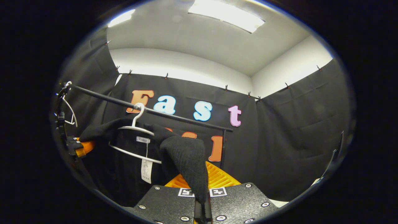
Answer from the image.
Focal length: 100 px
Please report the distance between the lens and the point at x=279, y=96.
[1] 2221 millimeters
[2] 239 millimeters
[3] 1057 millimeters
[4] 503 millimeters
[3] 1057 millimeters
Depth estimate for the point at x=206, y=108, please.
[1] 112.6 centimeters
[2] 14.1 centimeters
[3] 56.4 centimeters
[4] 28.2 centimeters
[1] 112.6 centimeters
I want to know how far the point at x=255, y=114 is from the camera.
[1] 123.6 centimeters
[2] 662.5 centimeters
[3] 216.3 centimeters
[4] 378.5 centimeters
[1] 123.6 centimeters
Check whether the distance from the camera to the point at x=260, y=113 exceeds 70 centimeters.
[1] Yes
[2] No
[1] Yes
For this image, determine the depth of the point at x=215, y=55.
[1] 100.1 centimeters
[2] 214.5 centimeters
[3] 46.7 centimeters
[2] 214.5 centimeters
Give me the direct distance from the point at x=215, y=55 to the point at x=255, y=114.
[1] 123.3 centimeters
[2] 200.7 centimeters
[2] 200.7 centimeters
